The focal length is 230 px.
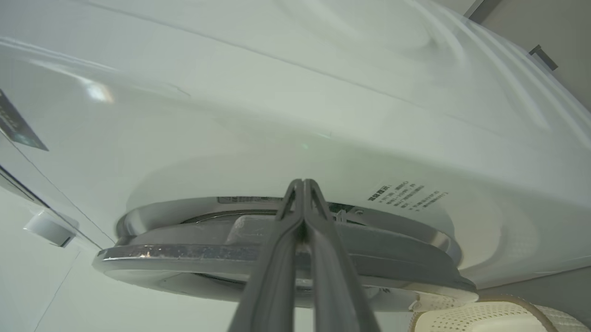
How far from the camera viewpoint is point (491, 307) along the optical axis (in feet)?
1.180

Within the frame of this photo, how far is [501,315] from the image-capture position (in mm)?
385

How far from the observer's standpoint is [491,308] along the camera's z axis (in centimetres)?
36.4

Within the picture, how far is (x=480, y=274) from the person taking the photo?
0.983 feet
